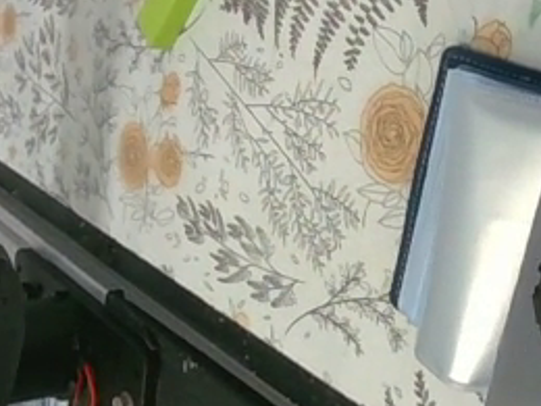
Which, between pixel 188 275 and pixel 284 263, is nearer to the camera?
pixel 284 263

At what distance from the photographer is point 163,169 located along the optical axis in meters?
0.500

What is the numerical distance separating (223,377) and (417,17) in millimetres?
214

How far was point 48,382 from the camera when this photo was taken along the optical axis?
55.4 centimetres

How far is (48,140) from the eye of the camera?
622mm

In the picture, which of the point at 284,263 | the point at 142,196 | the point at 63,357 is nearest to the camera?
the point at 284,263

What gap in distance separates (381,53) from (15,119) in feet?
1.295

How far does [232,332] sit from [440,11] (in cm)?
20.1

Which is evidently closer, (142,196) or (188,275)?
(188,275)

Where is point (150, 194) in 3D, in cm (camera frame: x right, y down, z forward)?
(-6.8, -0.5, 51.2)

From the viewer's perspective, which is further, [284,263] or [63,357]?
[63,357]

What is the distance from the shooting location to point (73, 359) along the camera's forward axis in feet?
1.850

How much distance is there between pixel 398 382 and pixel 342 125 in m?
0.106

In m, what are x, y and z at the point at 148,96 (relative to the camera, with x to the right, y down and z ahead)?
(-0.069, -0.060, 0.508)

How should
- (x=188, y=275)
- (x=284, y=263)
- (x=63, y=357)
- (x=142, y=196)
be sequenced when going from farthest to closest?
(x=63, y=357) > (x=142, y=196) > (x=188, y=275) > (x=284, y=263)

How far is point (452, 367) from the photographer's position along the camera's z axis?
29.3cm

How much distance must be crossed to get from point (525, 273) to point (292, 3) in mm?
184

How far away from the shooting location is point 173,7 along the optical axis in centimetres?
46.2

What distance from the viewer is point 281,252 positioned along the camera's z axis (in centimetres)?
41.6

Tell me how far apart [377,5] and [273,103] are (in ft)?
0.257

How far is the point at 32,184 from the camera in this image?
65.6 centimetres

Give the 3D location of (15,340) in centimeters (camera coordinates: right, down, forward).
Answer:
(-4.1, 2.2, 14.8)

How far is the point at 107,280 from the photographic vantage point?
555 millimetres
